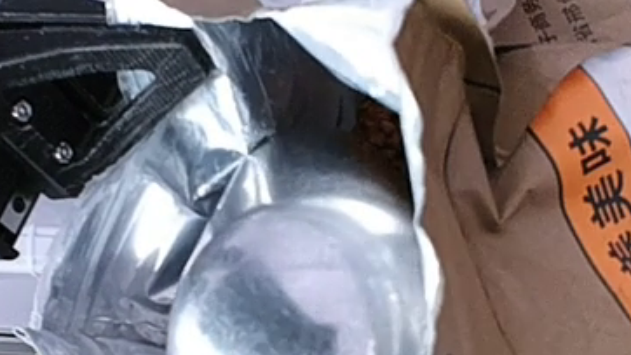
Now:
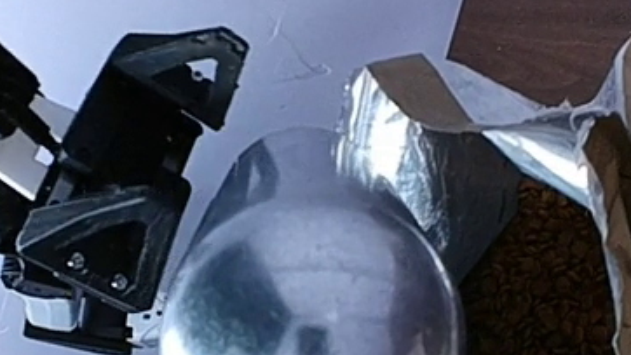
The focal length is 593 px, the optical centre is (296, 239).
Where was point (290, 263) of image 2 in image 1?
moved
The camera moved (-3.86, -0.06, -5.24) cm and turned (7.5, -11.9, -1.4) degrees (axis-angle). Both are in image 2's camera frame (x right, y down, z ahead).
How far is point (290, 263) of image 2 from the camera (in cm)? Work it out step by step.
In image 1: it moved, so can't triangulate
Depth ≈ 9.1 cm
